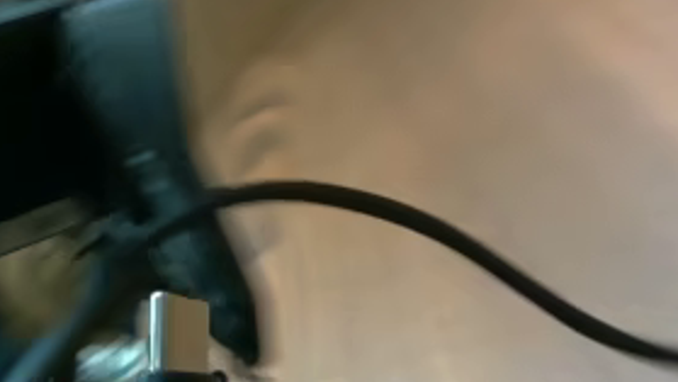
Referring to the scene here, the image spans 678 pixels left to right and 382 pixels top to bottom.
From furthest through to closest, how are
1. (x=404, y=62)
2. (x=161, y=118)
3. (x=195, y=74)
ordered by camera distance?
(x=195, y=74) → (x=404, y=62) → (x=161, y=118)

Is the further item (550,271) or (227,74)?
(227,74)

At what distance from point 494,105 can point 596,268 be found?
5.68 inches

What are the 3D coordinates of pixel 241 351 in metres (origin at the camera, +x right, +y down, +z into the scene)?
(-0.015, 0.025, 0.121)

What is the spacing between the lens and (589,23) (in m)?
0.455

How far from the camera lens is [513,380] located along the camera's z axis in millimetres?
359

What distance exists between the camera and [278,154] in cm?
67.1

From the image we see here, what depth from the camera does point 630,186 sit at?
0.372 m

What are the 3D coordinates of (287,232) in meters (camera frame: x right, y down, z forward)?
(-0.039, 0.030, 0.587)

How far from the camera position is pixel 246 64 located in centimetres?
87.3

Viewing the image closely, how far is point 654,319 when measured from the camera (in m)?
0.327

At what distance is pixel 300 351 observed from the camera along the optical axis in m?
0.491

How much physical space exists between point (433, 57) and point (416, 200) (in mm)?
126

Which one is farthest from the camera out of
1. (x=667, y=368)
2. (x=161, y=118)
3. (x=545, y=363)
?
(x=545, y=363)

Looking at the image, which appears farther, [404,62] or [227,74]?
[227,74]

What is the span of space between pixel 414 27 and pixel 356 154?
0.364ft

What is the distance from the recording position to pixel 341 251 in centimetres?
51.8

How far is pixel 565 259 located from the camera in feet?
1.234

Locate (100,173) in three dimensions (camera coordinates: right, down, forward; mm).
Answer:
(-53, -4, 171)

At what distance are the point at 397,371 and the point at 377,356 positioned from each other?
0.069 ft

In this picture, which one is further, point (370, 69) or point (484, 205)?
point (370, 69)

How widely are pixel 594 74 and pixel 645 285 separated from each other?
0.134 m

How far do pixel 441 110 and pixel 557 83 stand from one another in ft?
0.293
